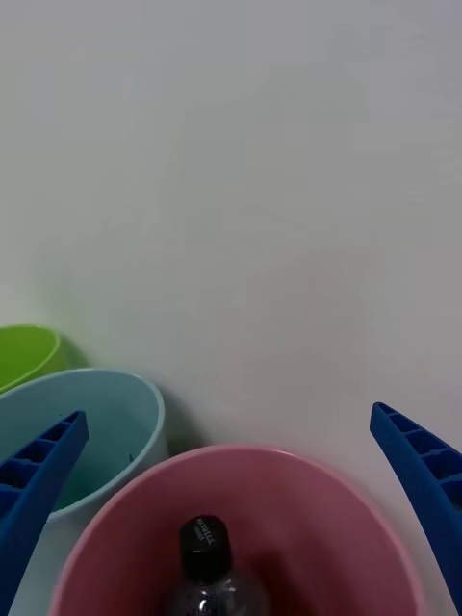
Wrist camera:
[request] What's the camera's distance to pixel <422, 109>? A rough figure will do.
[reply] 15 cm
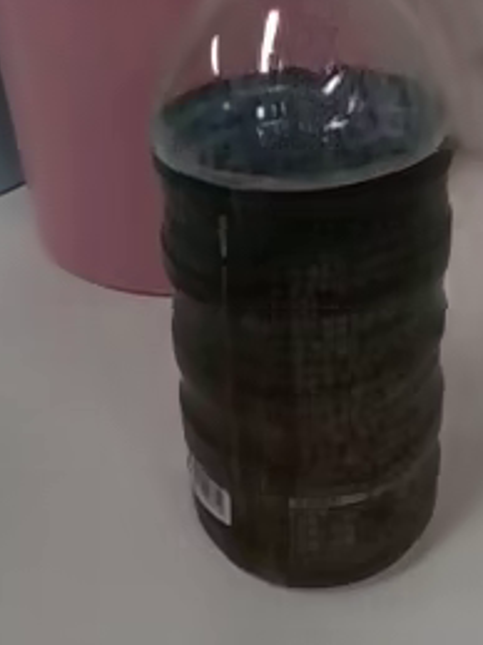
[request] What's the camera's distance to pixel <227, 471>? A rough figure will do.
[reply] 24 cm
